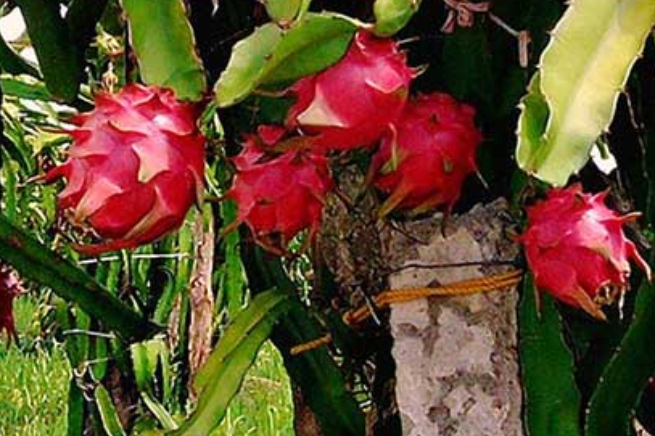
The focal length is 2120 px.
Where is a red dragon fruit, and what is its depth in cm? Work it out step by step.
Pixel: (132, 166)
Endpoints: (95, 251), (164, 89)
Span in pixels = √((164 − 95)² + (251 − 89)²) = 176 px
Real span ≈ 11.2 cm
Depth = focal length × real span / span in pixels = 2120 × 11.2 / 176 = 134.9 cm
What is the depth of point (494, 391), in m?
1.56
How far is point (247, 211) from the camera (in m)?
1.41
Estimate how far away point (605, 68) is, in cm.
132.3
